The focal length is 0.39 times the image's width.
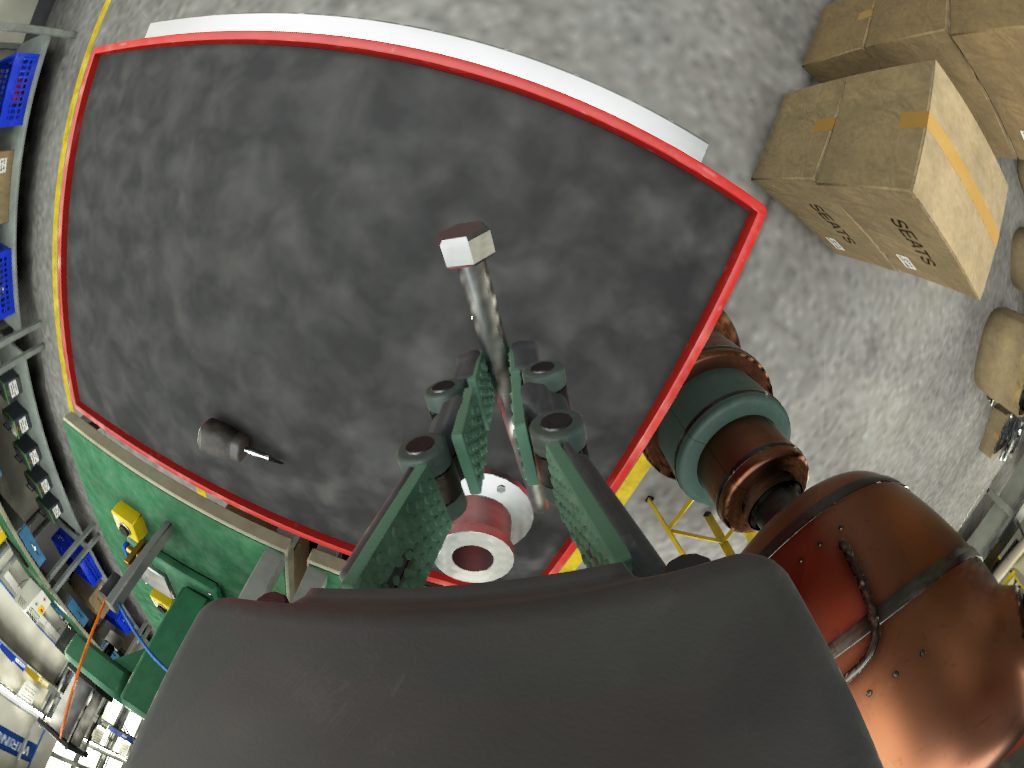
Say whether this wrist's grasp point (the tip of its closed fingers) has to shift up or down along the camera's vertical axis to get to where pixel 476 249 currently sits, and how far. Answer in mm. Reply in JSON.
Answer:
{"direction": "up", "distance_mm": 50}

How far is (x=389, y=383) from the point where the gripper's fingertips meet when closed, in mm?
162

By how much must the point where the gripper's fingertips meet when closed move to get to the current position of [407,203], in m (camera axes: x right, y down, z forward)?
(-0.066, -0.125, 0.076)

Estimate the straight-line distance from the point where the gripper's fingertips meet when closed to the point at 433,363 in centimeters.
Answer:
13.8

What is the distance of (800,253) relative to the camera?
1.14m

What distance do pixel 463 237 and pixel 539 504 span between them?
18.6cm

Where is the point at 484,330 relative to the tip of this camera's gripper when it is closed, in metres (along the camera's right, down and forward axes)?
(-0.006, -0.024, -0.006)

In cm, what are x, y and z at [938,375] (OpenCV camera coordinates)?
(245.8, -4.9, 133.8)

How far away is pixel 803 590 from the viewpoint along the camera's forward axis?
1.071 ft

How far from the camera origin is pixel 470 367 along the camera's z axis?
163 mm

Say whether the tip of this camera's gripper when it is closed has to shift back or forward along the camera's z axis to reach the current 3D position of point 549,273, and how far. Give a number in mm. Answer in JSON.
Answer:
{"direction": "forward", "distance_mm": 98}

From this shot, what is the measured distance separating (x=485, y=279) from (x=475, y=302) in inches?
0.41

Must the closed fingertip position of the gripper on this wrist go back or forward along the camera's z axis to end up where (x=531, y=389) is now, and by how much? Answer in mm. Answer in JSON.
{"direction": "back", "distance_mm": 35}

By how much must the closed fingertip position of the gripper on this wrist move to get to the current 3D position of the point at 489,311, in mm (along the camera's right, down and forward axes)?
(-4, -31, -12)

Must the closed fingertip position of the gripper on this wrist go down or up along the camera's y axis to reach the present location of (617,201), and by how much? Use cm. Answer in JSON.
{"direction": "up", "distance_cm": 12.6}

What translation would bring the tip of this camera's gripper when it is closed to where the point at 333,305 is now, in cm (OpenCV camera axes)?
(-13.0, -6.1, 10.6)

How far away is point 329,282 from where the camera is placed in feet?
0.88

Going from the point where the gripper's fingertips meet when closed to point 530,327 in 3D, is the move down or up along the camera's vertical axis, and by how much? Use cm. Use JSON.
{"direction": "up", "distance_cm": 4.2}

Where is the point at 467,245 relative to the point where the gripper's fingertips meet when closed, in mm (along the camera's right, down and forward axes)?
(-11, -50, -37)
